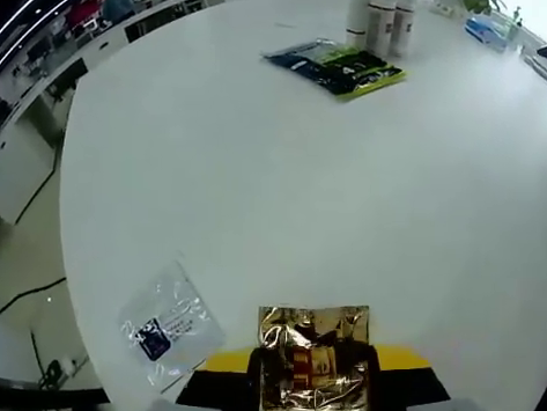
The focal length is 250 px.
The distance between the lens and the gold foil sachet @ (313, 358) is 0.10 m.
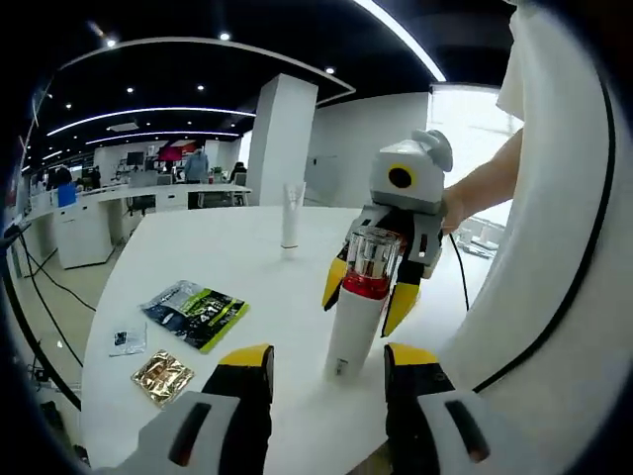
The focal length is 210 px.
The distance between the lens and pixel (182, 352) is 0.18 m.
